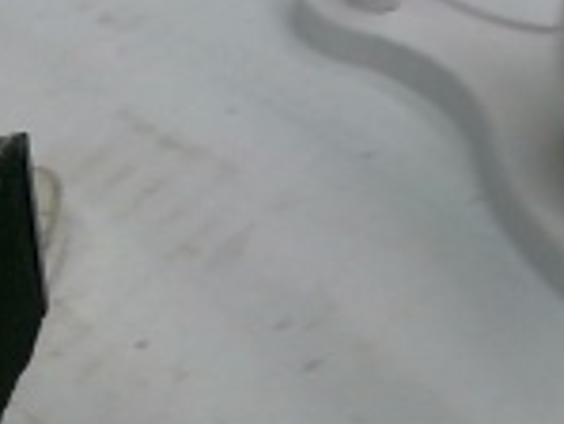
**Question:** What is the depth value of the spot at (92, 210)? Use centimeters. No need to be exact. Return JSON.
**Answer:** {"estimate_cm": 24}

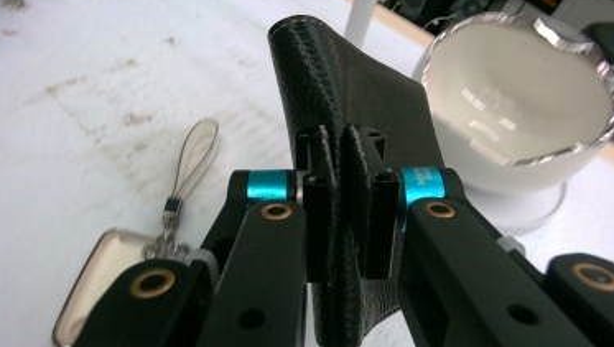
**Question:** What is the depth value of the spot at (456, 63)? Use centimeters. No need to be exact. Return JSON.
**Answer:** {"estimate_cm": 28}

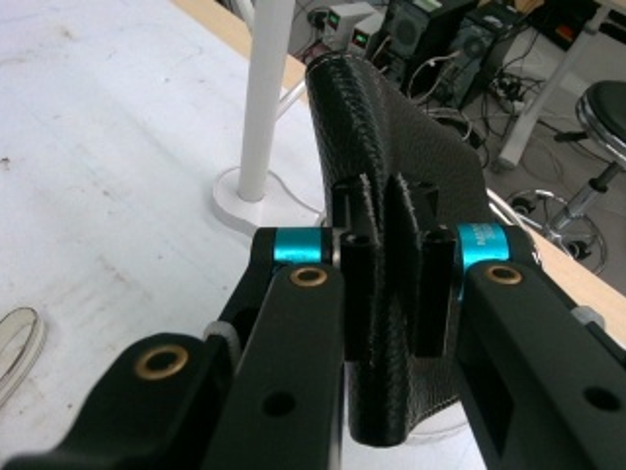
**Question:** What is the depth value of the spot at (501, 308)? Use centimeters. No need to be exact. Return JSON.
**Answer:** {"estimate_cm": 6}

